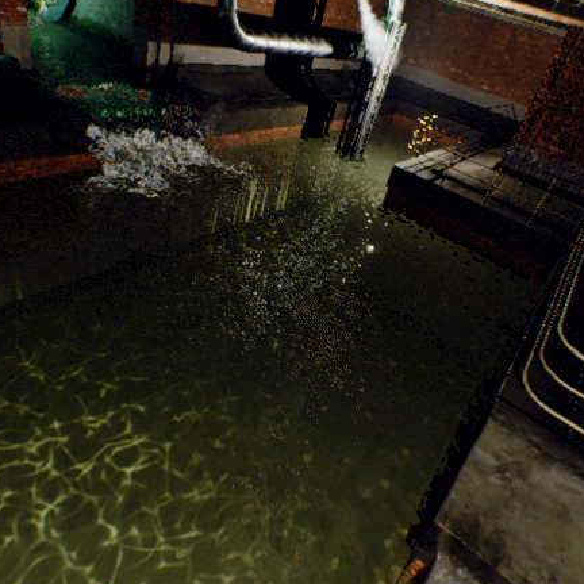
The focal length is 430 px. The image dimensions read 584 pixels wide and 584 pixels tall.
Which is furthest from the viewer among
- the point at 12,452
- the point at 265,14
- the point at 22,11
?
the point at 265,14

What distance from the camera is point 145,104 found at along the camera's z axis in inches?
472

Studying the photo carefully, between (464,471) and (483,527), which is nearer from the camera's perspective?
(483,527)

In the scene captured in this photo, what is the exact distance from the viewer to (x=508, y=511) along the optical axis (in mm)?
4270

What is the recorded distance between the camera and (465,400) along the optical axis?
11473 millimetres

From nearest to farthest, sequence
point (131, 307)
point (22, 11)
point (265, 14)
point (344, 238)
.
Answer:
1. point (22, 11)
2. point (131, 307)
3. point (265, 14)
4. point (344, 238)

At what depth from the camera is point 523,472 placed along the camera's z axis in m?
4.49

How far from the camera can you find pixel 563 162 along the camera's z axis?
11738mm

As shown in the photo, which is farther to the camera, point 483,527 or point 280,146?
point 280,146

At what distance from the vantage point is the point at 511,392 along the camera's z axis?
18.5ft

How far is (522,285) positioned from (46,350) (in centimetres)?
1221

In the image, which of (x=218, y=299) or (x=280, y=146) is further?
(x=280, y=146)

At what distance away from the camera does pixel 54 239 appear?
10619 millimetres

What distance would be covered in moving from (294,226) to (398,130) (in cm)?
878

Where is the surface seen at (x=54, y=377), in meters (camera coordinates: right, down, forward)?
(-5.43, 1.94, 10.25)

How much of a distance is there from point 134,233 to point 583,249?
438 inches

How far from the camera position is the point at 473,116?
2106 cm

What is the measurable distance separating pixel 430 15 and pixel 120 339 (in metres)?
21.3

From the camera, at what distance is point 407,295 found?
45.2 ft

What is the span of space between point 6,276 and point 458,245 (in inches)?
454

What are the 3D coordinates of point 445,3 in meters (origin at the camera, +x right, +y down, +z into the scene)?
(6.05, -11.39, 16.32)

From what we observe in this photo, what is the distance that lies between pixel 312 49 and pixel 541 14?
6.44 metres

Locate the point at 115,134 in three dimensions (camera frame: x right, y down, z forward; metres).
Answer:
(-4.15, -3.74, 10.21)
